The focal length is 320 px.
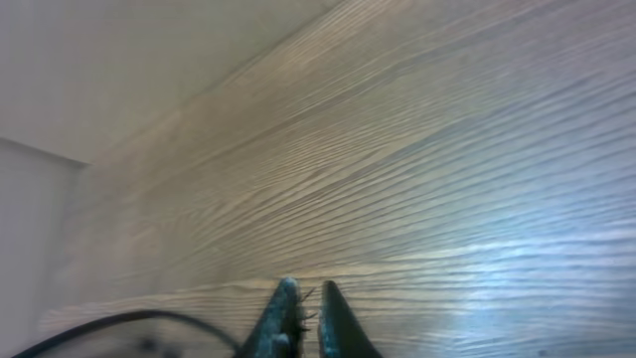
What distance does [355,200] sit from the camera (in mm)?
360

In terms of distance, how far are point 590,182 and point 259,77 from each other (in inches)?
17.94

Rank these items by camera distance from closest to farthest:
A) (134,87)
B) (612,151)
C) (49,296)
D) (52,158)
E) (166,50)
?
(612,151), (166,50), (134,87), (49,296), (52,158)

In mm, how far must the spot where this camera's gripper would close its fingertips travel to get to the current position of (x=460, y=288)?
226

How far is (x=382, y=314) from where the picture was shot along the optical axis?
30.5 cm

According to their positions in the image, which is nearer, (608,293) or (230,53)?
(608,293)

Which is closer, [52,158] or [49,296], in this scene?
[49,296]

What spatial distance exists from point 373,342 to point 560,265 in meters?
0.170

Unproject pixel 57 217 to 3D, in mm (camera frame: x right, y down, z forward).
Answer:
(-700, 108, 865)

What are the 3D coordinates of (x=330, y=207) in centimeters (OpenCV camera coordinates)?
(1.8, 3.5, 37.7)

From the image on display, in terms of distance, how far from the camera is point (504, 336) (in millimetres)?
246

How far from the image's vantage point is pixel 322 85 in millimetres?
445

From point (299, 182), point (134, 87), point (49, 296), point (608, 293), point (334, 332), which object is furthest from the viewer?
point (49, 296)

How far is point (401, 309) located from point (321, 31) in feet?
1.289

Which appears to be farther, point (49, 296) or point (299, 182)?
point (49, 296)

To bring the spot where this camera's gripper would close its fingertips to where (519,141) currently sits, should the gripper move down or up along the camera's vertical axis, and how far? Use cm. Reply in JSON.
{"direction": "up", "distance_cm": 6.6}

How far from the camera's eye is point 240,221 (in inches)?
18.07

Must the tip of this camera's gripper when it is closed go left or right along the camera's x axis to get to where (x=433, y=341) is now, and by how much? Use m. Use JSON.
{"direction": "right", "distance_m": 0.101}

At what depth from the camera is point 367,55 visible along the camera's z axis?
1.357 feet

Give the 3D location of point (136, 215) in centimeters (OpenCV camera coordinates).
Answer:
(-35.9, 7.6, 64.4)

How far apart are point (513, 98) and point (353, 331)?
1.004ft

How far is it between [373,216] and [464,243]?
9.3cm

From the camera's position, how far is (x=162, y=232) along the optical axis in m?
0.570

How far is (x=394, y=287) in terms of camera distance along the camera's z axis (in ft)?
1.005

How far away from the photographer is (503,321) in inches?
9.82

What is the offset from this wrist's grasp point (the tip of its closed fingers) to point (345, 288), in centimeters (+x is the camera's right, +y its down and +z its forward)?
(3.2, 8.1, 24.0)

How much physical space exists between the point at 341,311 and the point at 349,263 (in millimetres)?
277
